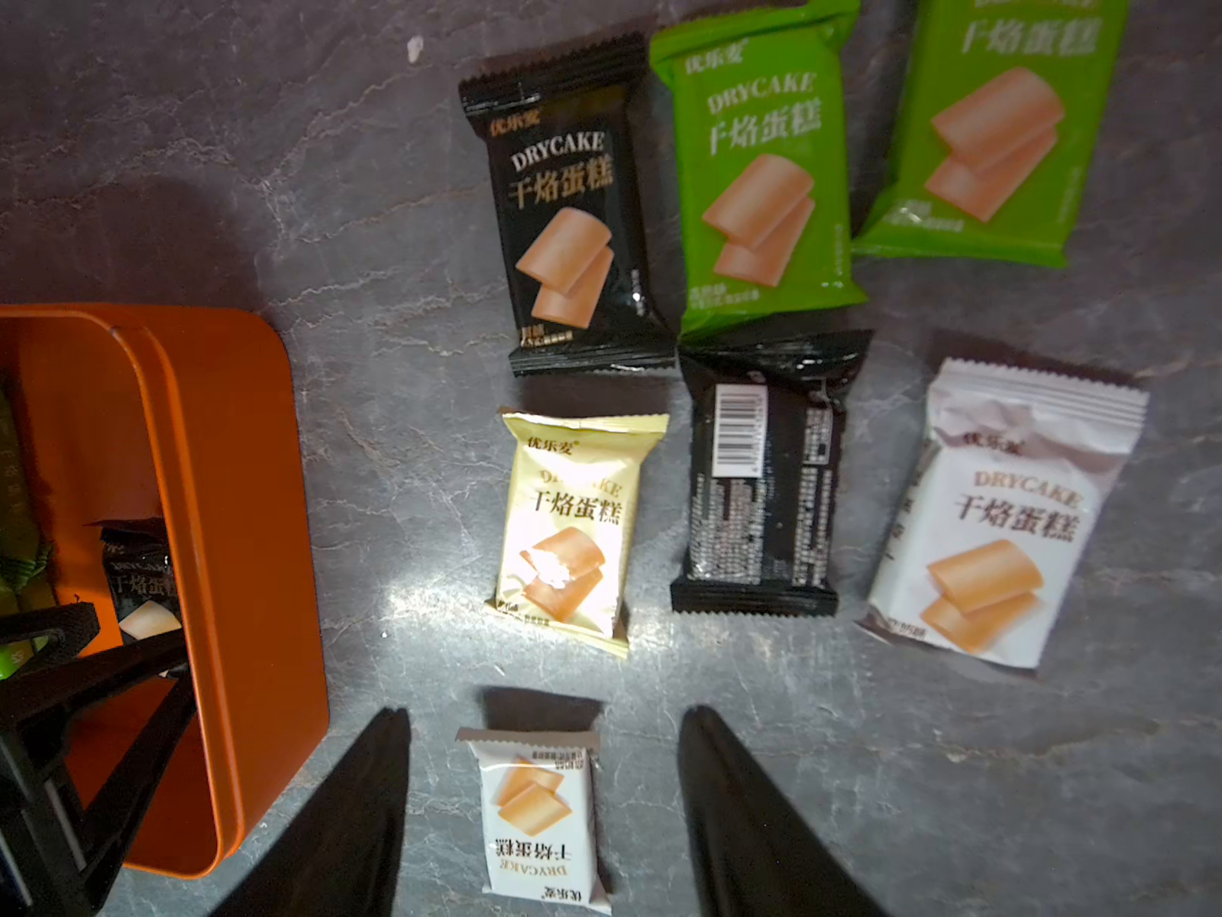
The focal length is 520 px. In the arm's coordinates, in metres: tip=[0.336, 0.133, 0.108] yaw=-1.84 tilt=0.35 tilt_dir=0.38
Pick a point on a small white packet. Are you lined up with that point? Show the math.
Small white packet: at (540, 826)
Going straight down, the gripper lands at: (594, 562)
Error right in the image ≈ -0.019 m
Error up in the image ≈ -0.106 m
Image right, in the arm's axes = (cos(yaw), sin(yaw)) = (cos(-1.84), sin(-1.84)) = (-0.266, -0.964)
Image up, in the arm's axes = (-sin(yaw), cos(yaw)) = (0.964, -0.266)
Move = error right · image right + error up · image up = -0.019 · (-0.266, -0.964) + (-0.106) · (0.964, -0.266) = (-0.097, 0.047) m
New position = tip + move = (0.336, 0.133) + (-0.097, 0.047) = (0.239, 0.180) m
Length of the move = √((-0.097)² + 0.047²) = 0.108 m
Lined up (within 0.02 m)? 0.108 ≥ 0.02, so no
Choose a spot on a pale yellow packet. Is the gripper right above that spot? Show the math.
Pale yellow packet: at (568, 524)
Going straight down, the gripper lands at: (594, 562)
Error right in the image ≈ -0.009 m
Error up in the image ≈ 0.012 m
Image right, in the arm's axes = (cos(yaw), sin(yaw)) = (cos(-1.84), sin(-1.84)) = (-0.266, -0.964)
Image up, in the arm's axes = (-sin(yaw), cos(yaw)) = (0.964, -0.266)
Move = error right · image right + error up · image up = -0.009 · (-0.266, -0.964) + 0.012 · (0.964, -0.266) = (0.014, 0.005) m
New position = tip + move = (0.336, 0.133) + (0.014, 0.005) = (0.350, 0.138) m
Length of the move = √(0.014² + 0.005²) = 0.015 m
Lined up (within 0.02 m)? 0.015 < 0.02, so yes
